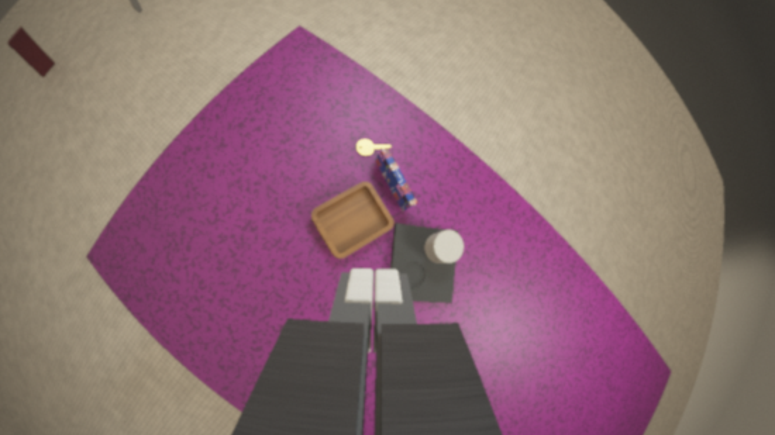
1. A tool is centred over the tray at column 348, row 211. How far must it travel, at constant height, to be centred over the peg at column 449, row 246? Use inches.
5.1
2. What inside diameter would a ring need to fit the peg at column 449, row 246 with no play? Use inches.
1.7
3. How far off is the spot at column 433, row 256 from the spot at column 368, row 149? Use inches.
7.1
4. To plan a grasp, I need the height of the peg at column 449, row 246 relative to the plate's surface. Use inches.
1.3
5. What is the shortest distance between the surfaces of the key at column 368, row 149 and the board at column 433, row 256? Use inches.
4.2
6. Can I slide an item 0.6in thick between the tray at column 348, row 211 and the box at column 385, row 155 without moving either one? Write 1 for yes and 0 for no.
1
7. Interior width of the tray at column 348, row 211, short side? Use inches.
2.5
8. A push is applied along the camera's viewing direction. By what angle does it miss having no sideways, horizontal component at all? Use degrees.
17
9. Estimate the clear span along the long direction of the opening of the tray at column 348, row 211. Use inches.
3.2
